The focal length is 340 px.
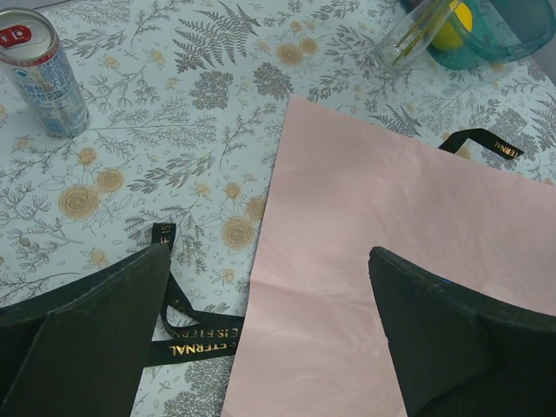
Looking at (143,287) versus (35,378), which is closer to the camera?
(35,378)

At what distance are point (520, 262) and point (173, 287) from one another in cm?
52.5

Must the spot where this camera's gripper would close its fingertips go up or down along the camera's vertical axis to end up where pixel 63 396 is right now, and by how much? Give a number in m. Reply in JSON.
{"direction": "down", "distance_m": 0.024}

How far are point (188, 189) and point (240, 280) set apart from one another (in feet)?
0.413

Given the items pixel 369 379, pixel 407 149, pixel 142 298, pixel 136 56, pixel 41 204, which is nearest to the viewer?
pixel 142 298

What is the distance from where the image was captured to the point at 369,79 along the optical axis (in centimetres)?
54.6

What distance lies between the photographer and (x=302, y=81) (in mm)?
507

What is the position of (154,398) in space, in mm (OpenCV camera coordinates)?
(-120, 192, 347)

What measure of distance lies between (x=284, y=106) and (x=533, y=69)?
565 mm

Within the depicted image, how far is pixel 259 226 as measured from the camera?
42.8 cm

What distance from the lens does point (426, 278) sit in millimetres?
103

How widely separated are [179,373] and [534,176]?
2.148 feet

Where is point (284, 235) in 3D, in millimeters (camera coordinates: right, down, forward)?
(17, 31, 431)

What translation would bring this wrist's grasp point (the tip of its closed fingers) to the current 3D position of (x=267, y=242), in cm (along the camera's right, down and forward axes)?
(-0.4, 2.1, 27.4)

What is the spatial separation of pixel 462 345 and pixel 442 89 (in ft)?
2.039

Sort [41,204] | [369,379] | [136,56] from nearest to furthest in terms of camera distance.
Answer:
[41,204] → [369,379] → [136,56]

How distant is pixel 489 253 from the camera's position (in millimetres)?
520

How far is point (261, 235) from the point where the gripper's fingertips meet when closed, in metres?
0.275

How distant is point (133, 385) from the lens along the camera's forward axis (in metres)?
0.113

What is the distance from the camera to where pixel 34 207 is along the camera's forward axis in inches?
14.27

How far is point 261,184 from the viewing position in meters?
0.443

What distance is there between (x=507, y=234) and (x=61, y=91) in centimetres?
63.6

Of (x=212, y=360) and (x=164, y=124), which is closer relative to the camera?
(x=212, y=360)

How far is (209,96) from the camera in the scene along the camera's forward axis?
45.7 cm

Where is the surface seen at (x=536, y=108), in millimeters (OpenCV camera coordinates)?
(512, -200, 649)

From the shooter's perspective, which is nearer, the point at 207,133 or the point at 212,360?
the point at 212,360

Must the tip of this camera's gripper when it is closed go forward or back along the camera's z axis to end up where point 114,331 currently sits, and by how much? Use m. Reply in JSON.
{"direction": "back", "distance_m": 0.051}
